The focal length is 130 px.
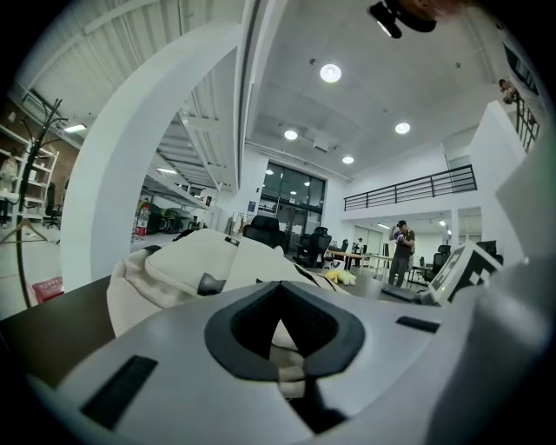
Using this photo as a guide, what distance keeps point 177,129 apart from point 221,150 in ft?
7.800

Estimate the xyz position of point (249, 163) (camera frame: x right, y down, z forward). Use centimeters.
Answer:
(-133.2, -249.7, 579.8)

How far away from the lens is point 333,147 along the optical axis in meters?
5.699

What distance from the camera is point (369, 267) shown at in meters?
5.166

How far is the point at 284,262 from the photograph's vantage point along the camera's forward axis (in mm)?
319

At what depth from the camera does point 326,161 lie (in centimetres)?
665.4

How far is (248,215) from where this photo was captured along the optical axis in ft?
18.259

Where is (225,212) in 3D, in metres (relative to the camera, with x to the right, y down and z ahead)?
(-2.255, -0.197, 5.354)

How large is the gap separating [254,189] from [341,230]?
4901 mm

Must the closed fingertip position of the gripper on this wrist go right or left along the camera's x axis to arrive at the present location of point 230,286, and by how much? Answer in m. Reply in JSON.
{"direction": "left", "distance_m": 0.065}

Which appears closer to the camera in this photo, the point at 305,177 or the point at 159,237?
the point at 159,237

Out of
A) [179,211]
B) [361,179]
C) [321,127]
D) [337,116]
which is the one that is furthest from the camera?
[361,179]

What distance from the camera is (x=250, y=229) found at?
1.536m

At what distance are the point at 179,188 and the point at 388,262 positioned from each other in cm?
763.7

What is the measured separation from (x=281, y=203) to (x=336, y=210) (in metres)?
2.965

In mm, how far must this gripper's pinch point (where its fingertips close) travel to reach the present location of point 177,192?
1117

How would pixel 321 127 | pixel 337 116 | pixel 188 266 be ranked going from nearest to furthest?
1. pixel 188 266
2. pixel 337 116
3. pixel 321 127

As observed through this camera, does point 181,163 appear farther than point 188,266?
Yes

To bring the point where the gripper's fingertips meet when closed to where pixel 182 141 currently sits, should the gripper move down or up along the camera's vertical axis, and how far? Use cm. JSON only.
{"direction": "up", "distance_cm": 70.4}

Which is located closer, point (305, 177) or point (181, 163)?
point (181, 163)

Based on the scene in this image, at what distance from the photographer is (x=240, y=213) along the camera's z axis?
5401 millimetres

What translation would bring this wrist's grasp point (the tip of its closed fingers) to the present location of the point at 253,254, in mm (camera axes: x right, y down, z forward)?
(-58, 20, 142)

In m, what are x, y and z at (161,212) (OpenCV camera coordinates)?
(-1.070, -0.042, 0.959)

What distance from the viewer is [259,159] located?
233.63 inches

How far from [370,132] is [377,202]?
300.5cm

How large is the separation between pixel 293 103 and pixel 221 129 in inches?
158.28

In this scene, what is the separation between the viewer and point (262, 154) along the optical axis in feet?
19.697
